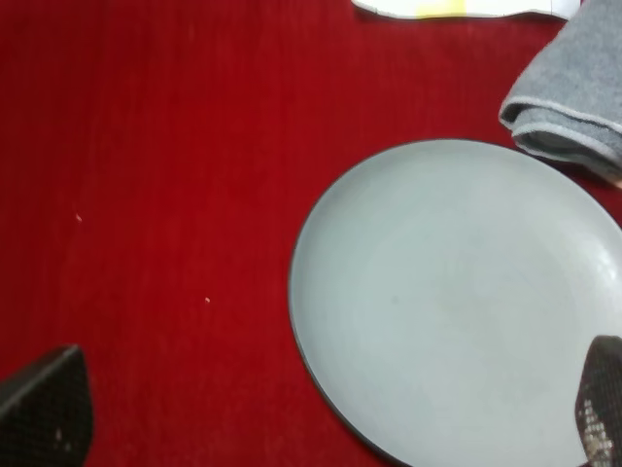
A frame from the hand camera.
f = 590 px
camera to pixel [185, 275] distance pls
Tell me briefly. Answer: Its depth is about 37.5 cm.
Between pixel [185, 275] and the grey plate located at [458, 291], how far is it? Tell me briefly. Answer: Best guess: 17.3 cm.
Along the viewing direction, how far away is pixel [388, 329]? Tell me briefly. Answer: About 35.7 cm from the camera.
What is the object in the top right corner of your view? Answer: It is a folded grey cloth with a lighter edge.
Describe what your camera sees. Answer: A pale grey round plate sits on a deep red surface, with a folded grey cloth near its upper right side. Part of a white item with a yellow patch shows at the top edge, and dark gripper fingers appear at the lower left and right.
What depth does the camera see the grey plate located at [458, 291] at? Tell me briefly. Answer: Somewhere near 37.3 cm.
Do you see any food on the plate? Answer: No, the plate looks empty.
